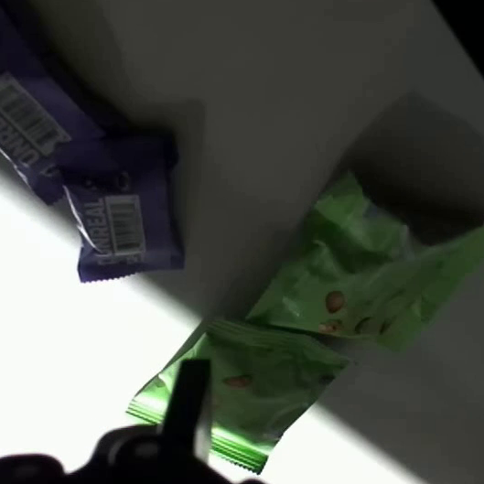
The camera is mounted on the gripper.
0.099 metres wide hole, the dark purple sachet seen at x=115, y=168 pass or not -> yes
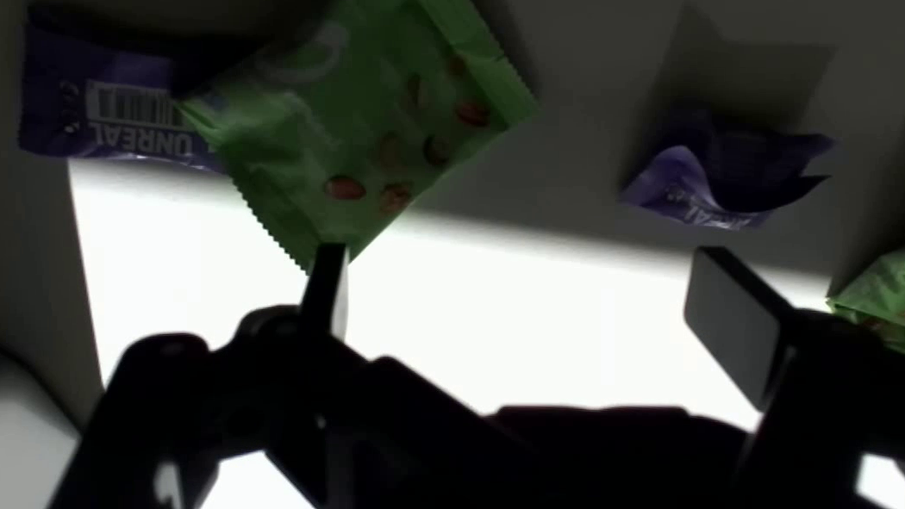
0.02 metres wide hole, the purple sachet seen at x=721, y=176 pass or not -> no
